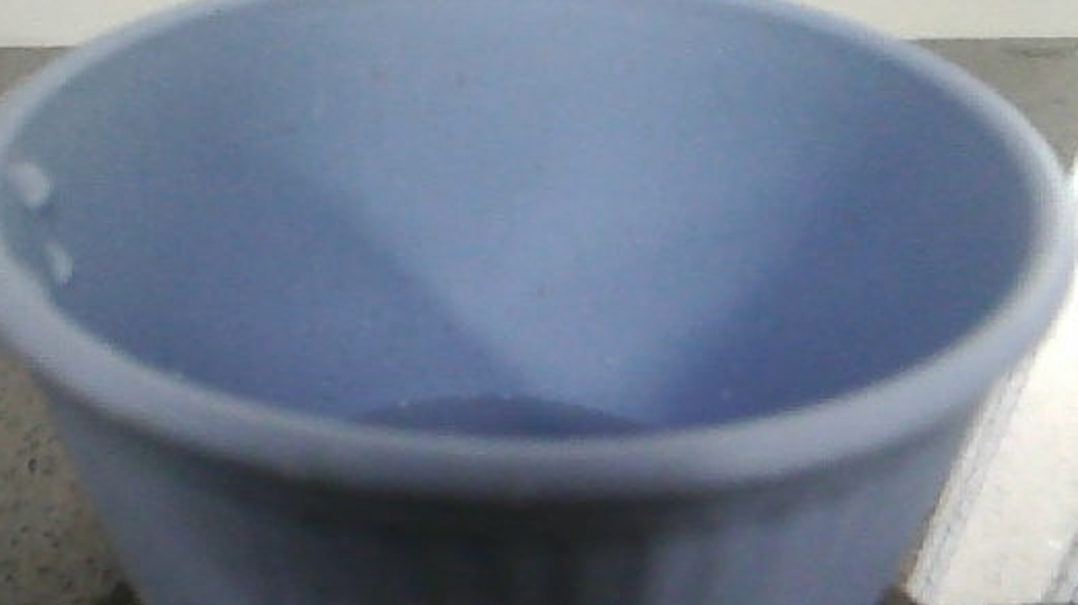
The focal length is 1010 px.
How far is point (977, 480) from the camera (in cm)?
20.7
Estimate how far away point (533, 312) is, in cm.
12.1
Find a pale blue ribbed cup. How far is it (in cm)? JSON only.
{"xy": [515, 339], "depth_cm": 12.3}
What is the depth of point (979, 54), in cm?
38.8
